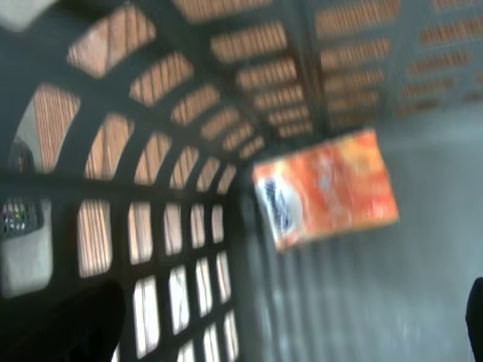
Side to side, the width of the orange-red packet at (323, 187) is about 0.050 metres.
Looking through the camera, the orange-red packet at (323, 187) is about 0.184 metres away.
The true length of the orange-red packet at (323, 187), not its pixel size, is 0.072 metres.
